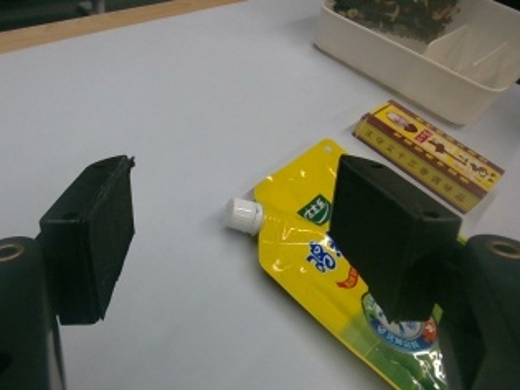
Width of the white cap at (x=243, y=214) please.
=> Just about 2.3 cm.
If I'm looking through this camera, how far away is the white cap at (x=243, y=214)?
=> Around 22.9 cm.
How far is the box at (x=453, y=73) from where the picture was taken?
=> 36.1 cm.
